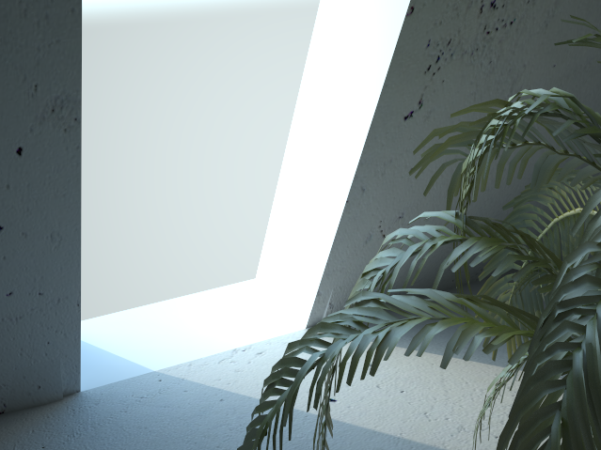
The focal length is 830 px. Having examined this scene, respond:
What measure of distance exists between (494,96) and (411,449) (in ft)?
2.84

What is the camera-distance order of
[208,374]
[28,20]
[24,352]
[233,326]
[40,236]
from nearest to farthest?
1. [28,20]
2. [40,236]
3. [24,352]
4. [208,374]
5. [233,326]

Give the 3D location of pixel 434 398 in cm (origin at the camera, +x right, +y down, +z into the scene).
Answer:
(32, 41, 199)

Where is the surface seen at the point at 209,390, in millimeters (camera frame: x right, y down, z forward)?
(-232, 422, 2170)

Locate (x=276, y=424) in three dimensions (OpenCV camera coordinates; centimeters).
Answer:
(-3, 22, 94)

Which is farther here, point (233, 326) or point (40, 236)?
point (233, 326)

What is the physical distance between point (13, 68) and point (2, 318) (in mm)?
693

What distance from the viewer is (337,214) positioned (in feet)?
7.11

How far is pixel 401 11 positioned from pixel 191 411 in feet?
3.53

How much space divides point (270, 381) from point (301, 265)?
4.70ft

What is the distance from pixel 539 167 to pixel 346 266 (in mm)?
1171

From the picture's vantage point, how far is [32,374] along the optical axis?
2.09 meters

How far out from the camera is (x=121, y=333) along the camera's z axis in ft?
8.23

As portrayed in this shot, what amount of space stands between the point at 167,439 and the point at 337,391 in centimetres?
113

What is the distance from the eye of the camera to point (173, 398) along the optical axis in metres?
2.14

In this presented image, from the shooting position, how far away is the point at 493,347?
917mm

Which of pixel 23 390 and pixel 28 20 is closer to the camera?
pixel 28 20

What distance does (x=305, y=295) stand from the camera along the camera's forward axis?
246 cm

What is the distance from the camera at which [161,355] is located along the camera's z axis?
2395 mm

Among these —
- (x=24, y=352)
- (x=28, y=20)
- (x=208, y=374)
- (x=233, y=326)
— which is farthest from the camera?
(x=233, y=326)

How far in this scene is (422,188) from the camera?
7.25ft

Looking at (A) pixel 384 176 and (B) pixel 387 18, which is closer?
(B) pixel 387 18

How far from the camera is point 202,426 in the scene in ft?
6.52
